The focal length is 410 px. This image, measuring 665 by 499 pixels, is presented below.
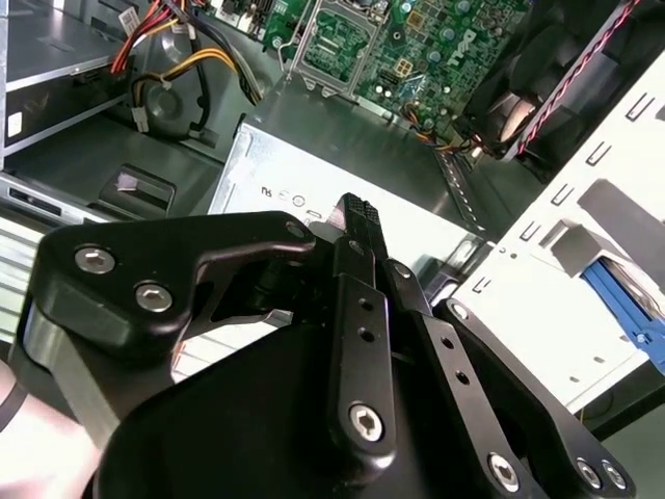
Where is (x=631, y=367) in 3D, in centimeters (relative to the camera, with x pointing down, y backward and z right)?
(14.2, -48.1, 35.5)

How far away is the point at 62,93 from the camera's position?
245 millimetres

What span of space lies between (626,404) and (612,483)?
7.042ft

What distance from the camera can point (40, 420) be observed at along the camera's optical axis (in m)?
0.390

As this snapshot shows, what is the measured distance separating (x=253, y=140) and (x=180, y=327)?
145 millimetres

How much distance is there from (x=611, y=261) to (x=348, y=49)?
28.5 centimetres

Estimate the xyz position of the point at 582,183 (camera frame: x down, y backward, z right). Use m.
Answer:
(-0.029, -0.184, 0.114)

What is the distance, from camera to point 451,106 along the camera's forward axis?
31.8 cm

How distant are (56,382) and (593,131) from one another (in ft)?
0.667

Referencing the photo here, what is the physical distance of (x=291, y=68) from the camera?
288 millimetres

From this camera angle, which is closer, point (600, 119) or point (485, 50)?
point (600, 119)

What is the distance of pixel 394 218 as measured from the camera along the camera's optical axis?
0.217 m

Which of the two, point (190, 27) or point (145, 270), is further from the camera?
point (190, 27)

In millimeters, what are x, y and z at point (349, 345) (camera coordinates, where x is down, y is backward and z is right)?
(18, -77, 3)

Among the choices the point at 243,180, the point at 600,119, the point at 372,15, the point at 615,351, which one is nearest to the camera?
the point at 600,119

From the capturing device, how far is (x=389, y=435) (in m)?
0.063

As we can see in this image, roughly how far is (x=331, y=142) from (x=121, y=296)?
17.7 cm

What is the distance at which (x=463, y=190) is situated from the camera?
0.273 meters

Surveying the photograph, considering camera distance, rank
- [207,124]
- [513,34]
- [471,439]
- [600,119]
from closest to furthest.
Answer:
1. [471,439]
2. [600,119]
3. [513,34]
4. [207,124]

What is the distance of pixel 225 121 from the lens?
34.5 cm

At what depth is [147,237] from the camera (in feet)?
0.278

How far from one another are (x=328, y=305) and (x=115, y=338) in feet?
0.146

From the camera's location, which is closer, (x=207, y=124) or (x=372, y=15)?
(x=372, y=15)
